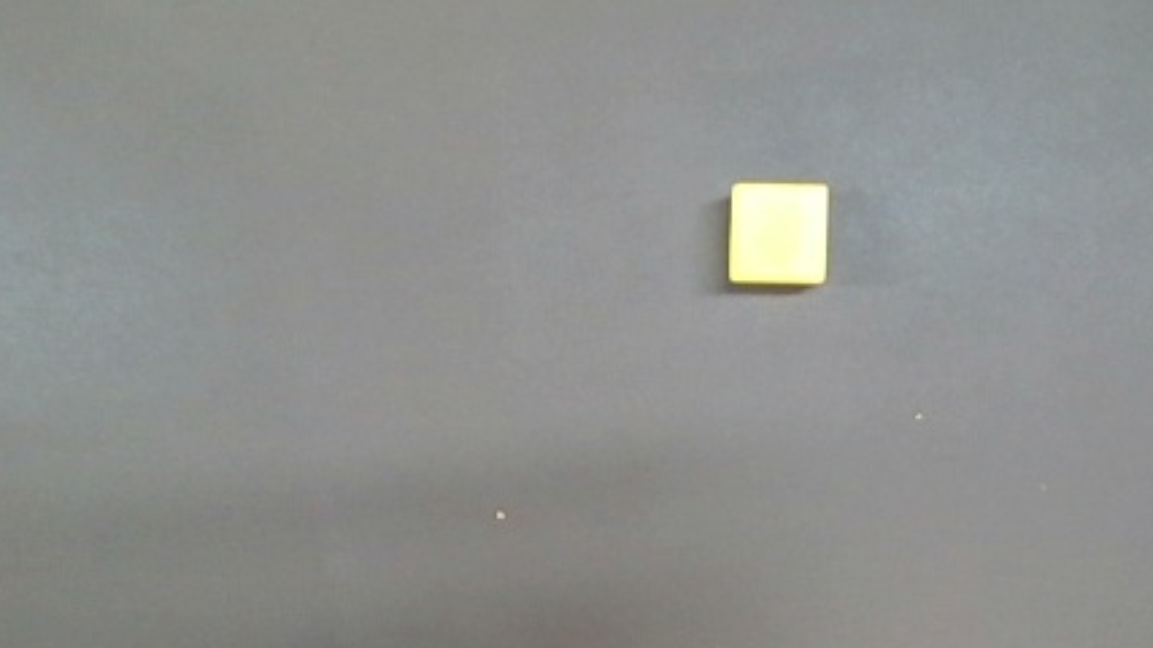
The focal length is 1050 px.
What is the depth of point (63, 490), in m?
0.61
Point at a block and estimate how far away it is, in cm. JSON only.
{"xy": [779, 233], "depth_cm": 53.5}
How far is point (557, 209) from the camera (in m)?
0.58
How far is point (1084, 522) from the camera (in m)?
0.60
